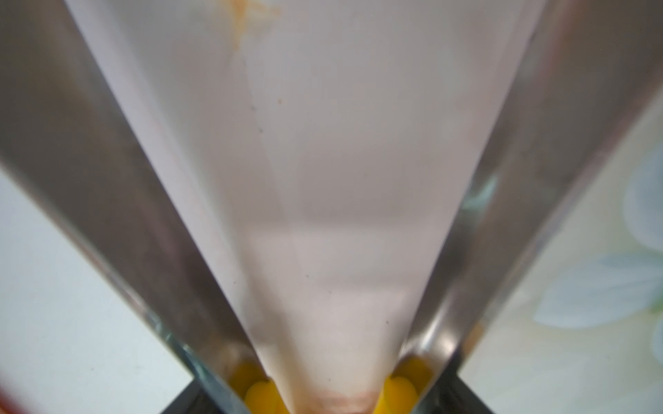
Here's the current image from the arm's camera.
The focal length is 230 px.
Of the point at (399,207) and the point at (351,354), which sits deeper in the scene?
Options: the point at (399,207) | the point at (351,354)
the point at (351,354)
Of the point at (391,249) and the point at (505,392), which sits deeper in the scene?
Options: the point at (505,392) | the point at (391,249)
the point at (505,392)
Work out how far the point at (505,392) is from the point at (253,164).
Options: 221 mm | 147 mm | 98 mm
147 mm
